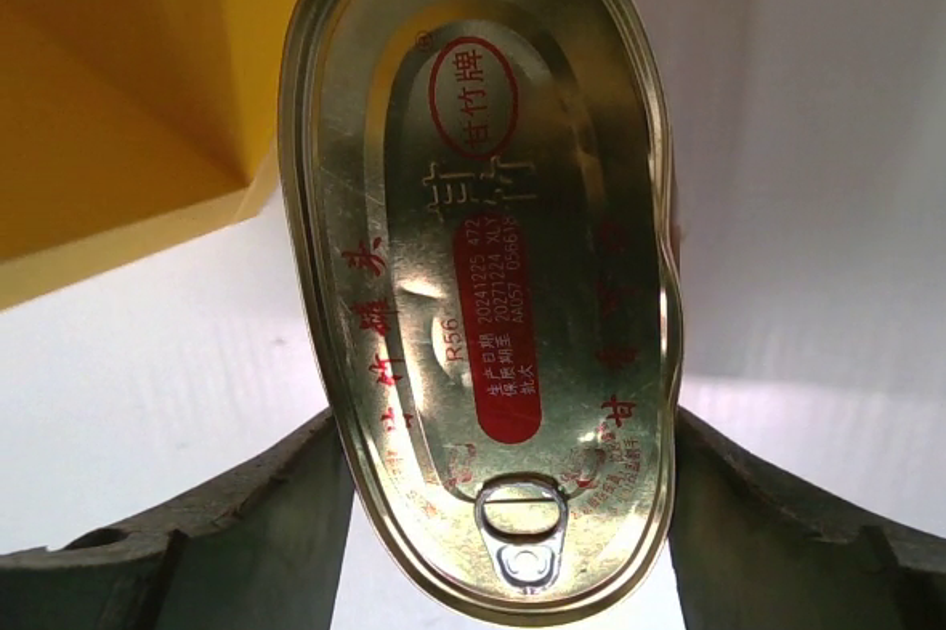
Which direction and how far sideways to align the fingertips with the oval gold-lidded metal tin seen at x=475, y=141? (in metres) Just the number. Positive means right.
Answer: -0.005
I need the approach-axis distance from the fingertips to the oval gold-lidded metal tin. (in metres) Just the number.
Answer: 0.006
